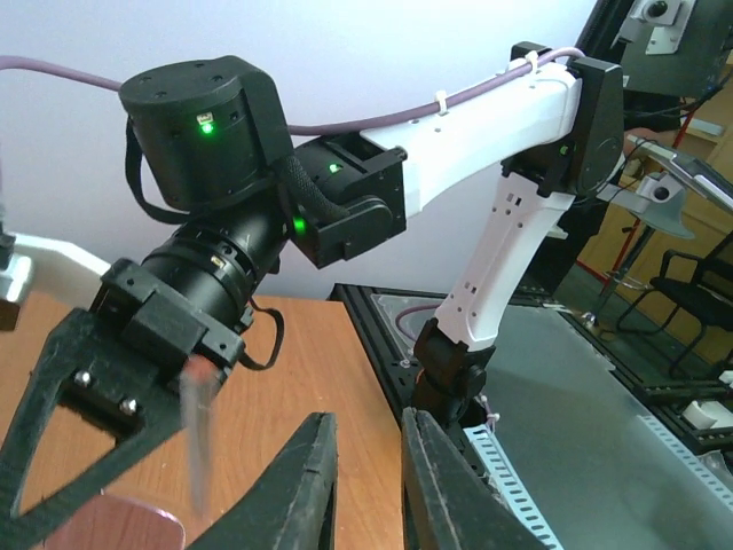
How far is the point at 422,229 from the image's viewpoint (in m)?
0.838

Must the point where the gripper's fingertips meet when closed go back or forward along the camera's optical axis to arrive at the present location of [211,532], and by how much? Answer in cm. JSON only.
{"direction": "back", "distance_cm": 4.2}

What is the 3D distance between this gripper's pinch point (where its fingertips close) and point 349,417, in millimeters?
491

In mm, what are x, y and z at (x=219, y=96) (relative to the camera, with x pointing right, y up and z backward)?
(-65, 82, -203)

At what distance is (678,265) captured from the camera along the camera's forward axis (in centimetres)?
259.8

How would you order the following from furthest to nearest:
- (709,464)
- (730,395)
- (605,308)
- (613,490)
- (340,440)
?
(605,308) → (730,395) → (709,464) → (613,490) → (340,440)

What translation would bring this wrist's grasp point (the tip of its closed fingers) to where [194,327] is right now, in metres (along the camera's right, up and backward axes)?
(-0.072, 0.014, -0.091)

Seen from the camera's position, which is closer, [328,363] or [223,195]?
[223,195]

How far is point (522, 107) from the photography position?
32.3 centimetres

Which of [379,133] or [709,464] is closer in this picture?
[379,133]

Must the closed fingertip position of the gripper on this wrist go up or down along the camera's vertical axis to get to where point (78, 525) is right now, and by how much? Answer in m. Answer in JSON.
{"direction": "down", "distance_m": 0.172}

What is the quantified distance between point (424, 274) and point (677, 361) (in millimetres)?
2243

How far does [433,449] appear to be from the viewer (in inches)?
2.88

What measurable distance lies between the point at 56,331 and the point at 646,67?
59.6 centimetres

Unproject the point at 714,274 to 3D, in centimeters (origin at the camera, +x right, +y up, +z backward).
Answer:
(189.4, 1.0, -238.9)

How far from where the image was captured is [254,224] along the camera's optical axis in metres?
0.256

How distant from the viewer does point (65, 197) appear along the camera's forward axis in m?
0.617

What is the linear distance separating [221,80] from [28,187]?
0.547m

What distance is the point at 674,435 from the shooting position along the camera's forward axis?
0.738m

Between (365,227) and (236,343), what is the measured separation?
4.34 inches

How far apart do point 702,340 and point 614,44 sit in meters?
2.673

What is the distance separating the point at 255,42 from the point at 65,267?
0.492m

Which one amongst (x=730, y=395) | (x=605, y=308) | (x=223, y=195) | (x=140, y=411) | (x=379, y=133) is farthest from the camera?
(x=605, y=308)

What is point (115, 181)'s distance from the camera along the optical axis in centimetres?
62.7

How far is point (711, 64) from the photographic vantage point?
450 millimetres

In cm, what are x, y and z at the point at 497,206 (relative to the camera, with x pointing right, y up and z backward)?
(13.6, 7.0, -45.2)

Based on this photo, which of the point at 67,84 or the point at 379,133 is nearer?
the point at 379,133
